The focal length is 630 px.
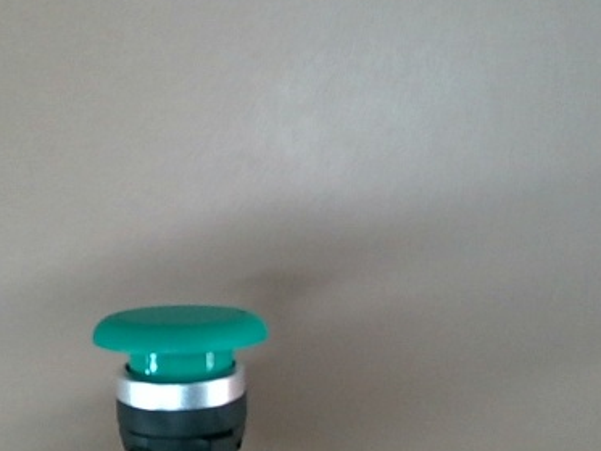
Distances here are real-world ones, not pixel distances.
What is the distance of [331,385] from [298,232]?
0.076 meters

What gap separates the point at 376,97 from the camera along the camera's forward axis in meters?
0.292

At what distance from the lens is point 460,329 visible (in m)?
0.299

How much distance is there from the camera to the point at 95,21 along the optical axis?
0.949ft

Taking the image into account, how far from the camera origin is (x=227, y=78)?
0.291 m

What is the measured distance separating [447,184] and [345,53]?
75 mm

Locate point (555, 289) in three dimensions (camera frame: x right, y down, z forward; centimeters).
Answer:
(11.6, 3.0, 29.8)

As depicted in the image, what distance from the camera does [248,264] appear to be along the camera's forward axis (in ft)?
0.973

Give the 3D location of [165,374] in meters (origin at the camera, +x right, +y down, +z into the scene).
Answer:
(-0.031, 0.034, 0.137)

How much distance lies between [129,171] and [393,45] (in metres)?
0.133

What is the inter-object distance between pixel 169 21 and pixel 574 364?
24.6 centimetres

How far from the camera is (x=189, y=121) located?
29.3cm

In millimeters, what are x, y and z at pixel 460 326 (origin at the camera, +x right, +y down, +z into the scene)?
(74, 48, 299)

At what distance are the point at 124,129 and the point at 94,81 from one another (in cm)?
2.6

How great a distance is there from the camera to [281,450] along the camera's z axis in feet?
0.993

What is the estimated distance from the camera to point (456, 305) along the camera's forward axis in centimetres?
29.8

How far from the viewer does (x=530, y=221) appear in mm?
296

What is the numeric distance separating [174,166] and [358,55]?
0.319 feet
